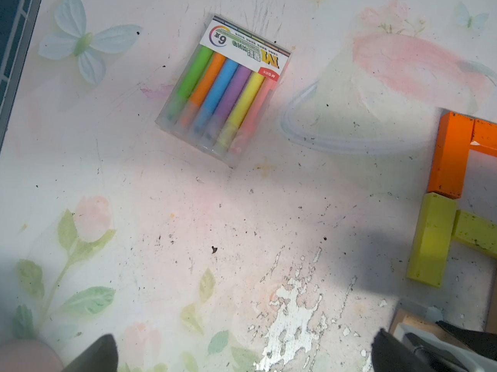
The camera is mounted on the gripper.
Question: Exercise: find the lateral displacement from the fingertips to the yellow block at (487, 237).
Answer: 0.258 metres to the right

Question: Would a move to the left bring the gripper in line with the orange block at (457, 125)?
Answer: No

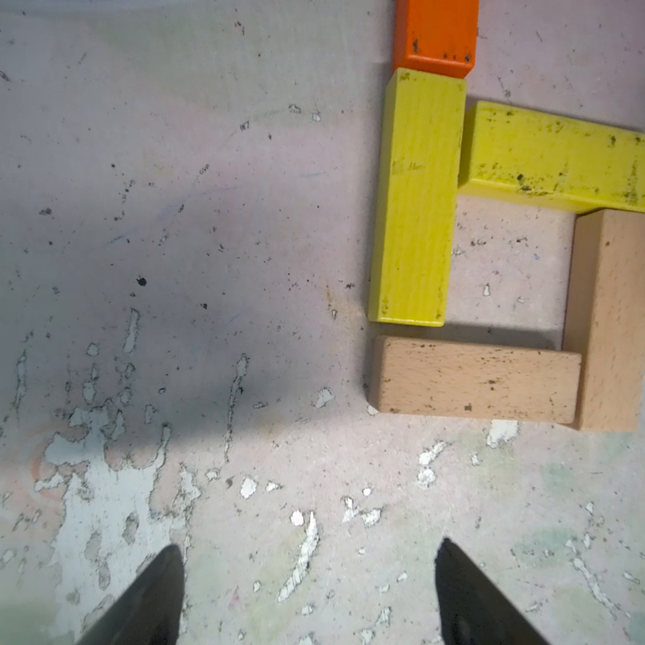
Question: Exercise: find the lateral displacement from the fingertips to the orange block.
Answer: 0.047 metres to the right

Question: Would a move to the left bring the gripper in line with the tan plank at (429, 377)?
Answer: No

